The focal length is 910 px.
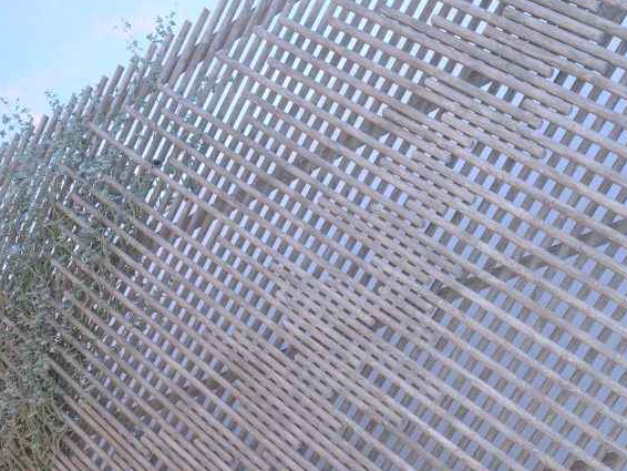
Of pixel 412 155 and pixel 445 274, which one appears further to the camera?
pixel 412 155

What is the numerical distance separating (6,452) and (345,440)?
2.03 m

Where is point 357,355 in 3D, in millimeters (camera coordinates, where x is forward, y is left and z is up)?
(3700, -160, -420)

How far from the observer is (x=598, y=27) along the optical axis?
11.9 feet

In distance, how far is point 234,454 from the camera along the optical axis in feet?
12.8

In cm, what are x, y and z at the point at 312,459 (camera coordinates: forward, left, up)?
(371, 2, -83)

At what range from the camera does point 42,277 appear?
16.6 ft

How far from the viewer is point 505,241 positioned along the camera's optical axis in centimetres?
357

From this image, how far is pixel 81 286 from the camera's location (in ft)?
15.9

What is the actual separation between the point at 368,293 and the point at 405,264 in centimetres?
18

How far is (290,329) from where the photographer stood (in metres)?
3.95

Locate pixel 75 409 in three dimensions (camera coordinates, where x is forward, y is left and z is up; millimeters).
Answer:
(4579, 1150, -780)

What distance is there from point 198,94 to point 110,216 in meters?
0.70

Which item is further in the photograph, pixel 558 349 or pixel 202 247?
pixel 202 247

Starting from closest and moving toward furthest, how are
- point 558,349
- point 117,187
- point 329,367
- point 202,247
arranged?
point 558,349
point 329,367
point 202,247
point 117,187

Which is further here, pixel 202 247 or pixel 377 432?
pixel 377 432

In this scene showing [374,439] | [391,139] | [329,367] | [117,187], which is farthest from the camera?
[117,187]

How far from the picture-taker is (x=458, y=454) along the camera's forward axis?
3257 millimetres

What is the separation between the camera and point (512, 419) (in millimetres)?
4478

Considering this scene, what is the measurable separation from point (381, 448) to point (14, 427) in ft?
6.53

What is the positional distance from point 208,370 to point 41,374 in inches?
44.3

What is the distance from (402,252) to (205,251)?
1.04 metres

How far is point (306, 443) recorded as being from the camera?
3.69 m
